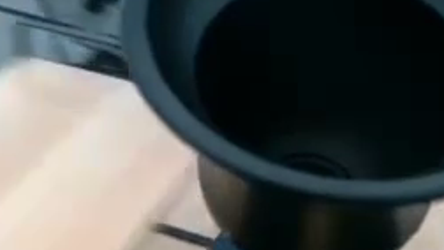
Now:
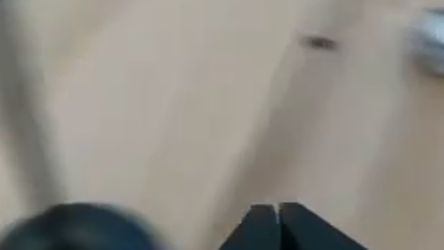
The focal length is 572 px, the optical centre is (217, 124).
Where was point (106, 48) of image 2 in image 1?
out of view
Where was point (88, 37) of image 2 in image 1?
out of view
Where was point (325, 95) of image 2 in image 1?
out of view
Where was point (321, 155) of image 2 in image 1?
out of view
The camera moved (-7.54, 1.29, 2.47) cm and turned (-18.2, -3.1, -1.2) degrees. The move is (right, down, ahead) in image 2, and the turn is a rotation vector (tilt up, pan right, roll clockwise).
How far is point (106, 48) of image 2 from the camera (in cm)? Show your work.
Same point in image 1: out of view, so can't triangulate
Depth by eye ≈ 26.8 cm
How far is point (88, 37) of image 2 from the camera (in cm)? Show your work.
Same point in image 1: out of view, so can't triangulate
Depth by eye ≈ 27.2 cm
